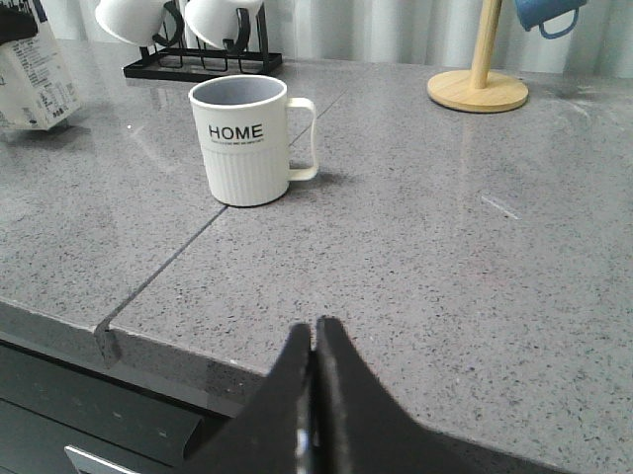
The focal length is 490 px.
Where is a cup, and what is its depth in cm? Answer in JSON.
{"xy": [240, 111], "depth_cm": 38.4}
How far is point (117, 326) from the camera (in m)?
0.325
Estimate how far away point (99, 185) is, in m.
0.485
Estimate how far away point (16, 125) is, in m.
0.574
